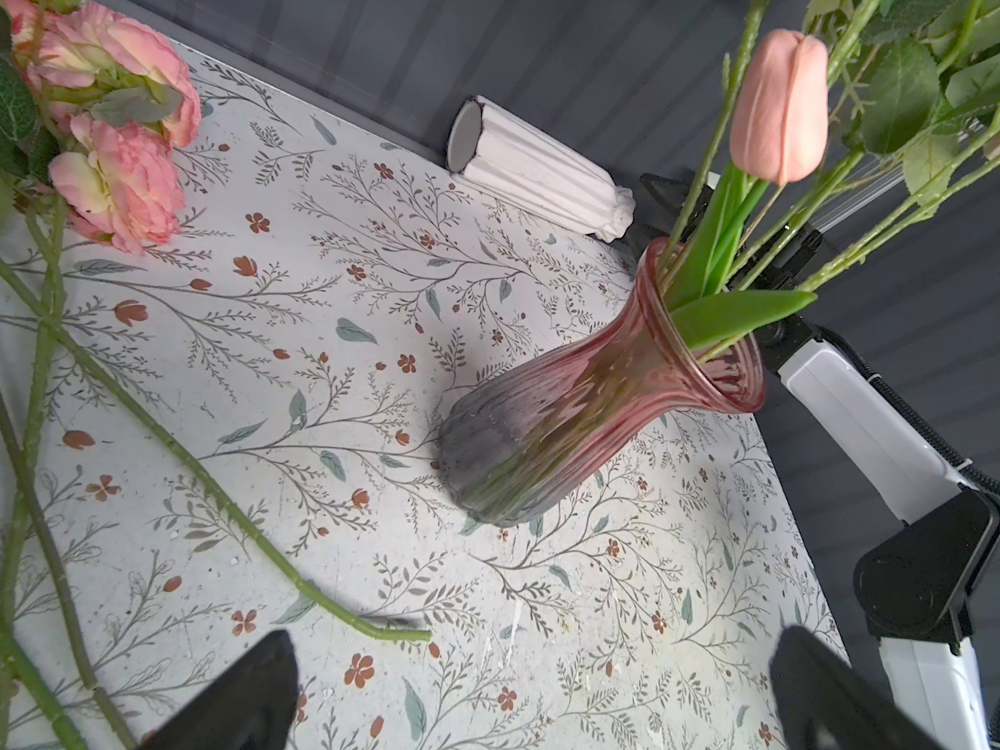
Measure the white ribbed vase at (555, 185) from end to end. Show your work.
Real size ≈ 25.0 cm
Opposite edges: (451, 127), (628, 226)
Size in pixels = sqrt((628 - 451)^2 + (226 - 127)^2) = 203 px
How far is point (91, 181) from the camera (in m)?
0.26
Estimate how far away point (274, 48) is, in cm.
43.7
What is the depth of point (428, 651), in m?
0.31
